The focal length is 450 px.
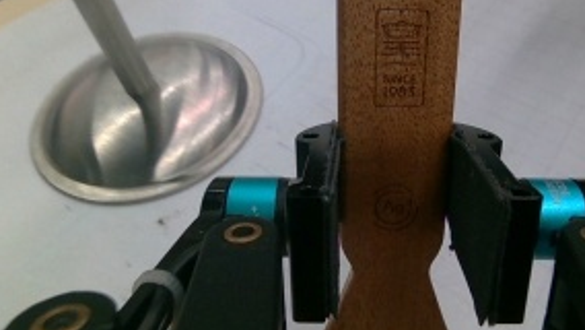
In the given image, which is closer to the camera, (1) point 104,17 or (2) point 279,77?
(1) point 104,17

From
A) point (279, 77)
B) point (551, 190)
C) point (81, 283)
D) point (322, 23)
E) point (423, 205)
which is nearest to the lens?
point (551, 190)

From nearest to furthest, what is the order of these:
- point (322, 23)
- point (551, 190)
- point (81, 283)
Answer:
point (551, 190) < point (81, 283) < point (322, 23)

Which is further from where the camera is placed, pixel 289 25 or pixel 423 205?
pixel 289 25

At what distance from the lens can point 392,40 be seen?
8.9 centimetres

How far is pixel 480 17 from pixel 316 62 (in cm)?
13.8

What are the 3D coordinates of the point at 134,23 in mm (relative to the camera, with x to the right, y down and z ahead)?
(-125, -114, 370)

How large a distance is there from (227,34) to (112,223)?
166 millimetres

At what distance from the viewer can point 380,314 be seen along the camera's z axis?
0.326ft

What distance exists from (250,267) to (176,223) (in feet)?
0.673

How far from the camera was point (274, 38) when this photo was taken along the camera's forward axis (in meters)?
0.342

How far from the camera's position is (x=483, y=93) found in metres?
0.286

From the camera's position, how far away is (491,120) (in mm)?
273

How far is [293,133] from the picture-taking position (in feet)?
0.937

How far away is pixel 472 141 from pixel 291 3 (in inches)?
12.15

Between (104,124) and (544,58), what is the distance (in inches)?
11.98

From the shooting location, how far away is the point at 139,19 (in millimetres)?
374

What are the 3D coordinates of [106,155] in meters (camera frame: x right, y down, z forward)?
(-0.111, -0.006, 0.286)

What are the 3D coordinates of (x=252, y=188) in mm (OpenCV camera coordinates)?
(-7, 4, 82)

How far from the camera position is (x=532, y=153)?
0.255 meters

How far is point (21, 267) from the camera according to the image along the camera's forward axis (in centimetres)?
25.7

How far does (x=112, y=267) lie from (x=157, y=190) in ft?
0.153

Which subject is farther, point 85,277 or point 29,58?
point 29,58
